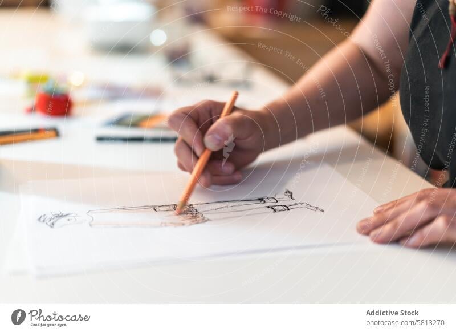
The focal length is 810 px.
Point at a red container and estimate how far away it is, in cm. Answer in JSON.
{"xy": [53, 104], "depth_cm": 125.7}
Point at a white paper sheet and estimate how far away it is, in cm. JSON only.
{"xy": [211, 226], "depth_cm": 86.8}
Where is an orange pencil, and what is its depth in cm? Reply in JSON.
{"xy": [202, 161], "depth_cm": 95.7}
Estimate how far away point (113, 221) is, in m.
0.871
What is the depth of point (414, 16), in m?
1.013
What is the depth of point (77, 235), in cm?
84.1
